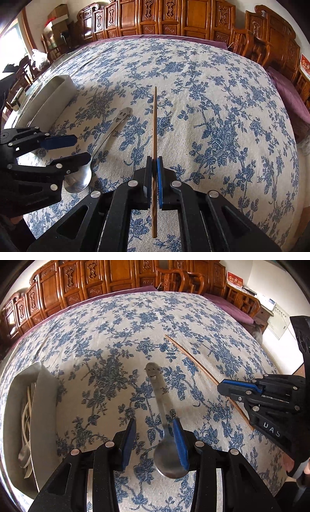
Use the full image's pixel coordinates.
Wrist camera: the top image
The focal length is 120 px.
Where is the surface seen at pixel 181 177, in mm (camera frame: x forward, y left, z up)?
(135, -33, -56)

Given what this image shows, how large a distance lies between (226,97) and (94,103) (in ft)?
0.879

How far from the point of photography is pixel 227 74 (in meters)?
0.246

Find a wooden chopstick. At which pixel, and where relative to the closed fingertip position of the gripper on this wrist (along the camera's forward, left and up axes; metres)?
(154, 123), offset (0.022, 0.001, 0.045)

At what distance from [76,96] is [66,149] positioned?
14.8cm

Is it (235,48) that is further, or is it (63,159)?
(235,48)

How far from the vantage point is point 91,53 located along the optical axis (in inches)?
17.14

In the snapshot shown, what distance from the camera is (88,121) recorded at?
0.638 feet

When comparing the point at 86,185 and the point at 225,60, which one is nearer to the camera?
the point at 86,185

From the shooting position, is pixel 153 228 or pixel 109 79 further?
pixel 109 79

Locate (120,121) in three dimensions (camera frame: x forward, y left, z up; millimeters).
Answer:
(187, 55, 15)

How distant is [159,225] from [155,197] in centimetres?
4.2

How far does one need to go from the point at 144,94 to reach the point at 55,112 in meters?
0.210

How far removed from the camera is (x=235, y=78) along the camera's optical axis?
23.7 centimetres

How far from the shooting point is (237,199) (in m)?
0.107

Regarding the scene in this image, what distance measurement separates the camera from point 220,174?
0.129 meters

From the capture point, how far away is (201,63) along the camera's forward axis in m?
0.274

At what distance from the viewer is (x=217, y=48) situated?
0.356 metres
